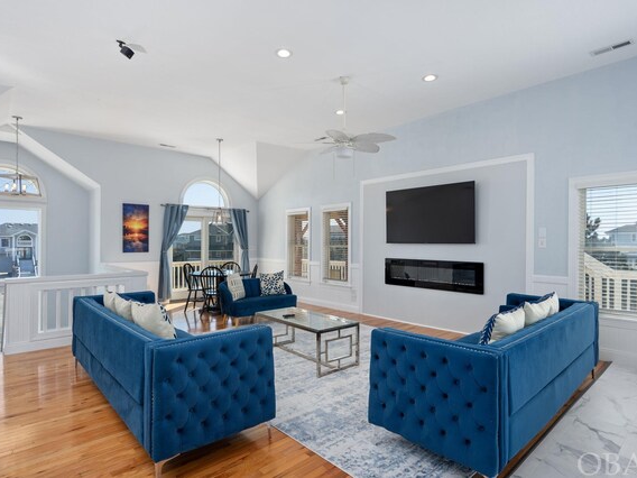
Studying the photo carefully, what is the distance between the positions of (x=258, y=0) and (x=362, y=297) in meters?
5.01

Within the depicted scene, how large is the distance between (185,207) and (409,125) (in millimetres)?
4954

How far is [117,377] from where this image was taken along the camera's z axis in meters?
2.55

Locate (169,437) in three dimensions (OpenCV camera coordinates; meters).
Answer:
(-0.83, 1.10, 2.11)

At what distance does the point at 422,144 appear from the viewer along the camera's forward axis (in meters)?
5.96

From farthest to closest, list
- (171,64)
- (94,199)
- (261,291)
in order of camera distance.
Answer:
(94,199) → (261,291) → (171,64)

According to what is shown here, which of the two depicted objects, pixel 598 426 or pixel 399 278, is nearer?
pixel 598 426

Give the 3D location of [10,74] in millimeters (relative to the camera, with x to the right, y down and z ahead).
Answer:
(-3477, -1855, 4265)

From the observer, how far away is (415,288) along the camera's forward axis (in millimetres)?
6039

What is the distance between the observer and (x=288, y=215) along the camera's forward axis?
8561 millimetres

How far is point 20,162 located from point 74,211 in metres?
1.20

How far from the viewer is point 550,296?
3.40 meters

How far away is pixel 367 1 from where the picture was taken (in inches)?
117

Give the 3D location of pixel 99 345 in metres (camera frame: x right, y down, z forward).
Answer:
(-1.69, 0.82, 2.93)

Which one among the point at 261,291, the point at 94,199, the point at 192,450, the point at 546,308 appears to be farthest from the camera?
the point at 94,199

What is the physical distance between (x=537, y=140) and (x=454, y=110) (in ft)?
4.09

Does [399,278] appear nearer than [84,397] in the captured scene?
No

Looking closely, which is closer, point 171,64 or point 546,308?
point 546,308

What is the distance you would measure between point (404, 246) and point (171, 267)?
16.2 feet

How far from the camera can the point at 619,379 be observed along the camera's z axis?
375cm

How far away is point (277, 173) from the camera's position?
27.9 ft

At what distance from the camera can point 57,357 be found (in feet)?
13.9

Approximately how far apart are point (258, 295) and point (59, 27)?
13.6ft
